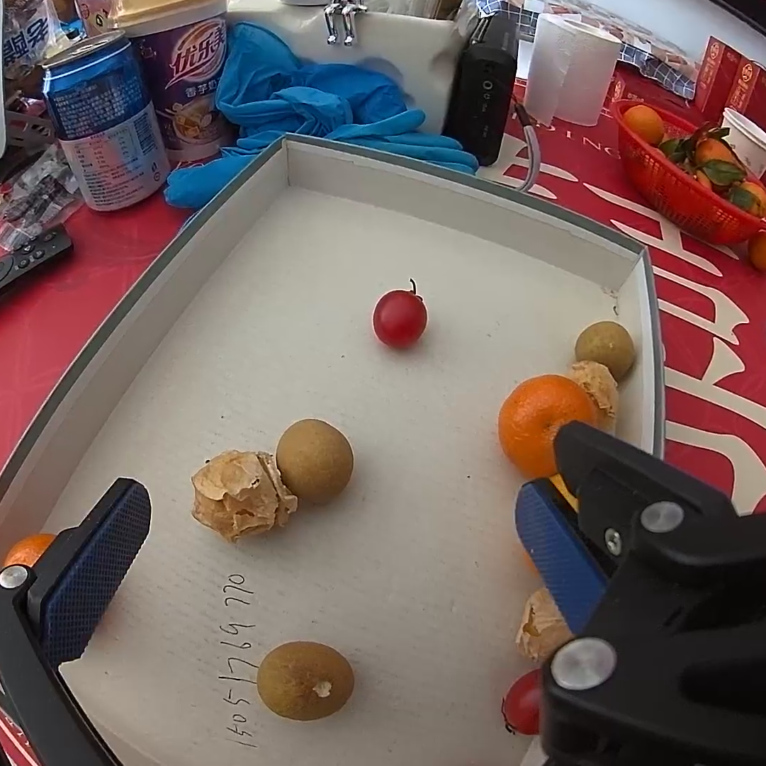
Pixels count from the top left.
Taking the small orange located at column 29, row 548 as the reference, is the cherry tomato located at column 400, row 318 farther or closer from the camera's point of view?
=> farther
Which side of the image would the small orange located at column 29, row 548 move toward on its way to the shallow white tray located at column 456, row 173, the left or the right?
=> right
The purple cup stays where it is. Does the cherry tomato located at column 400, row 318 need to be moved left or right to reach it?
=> left
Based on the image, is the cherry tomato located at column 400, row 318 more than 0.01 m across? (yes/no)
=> Yes
